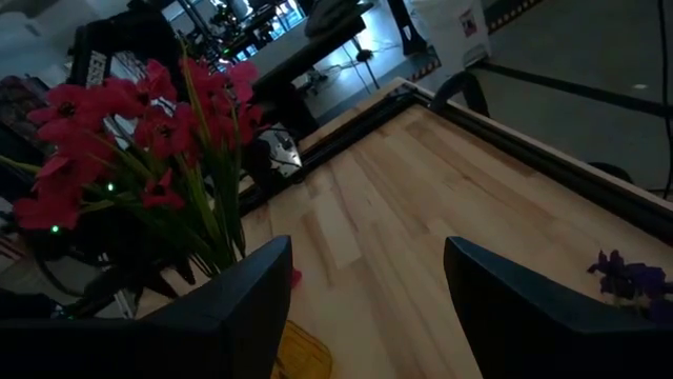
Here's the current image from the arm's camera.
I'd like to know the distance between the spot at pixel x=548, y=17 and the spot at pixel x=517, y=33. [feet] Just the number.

0.7

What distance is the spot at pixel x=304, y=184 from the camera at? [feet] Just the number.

2.4

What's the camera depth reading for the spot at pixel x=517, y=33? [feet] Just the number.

8.4

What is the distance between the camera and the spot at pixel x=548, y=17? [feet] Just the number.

8.2

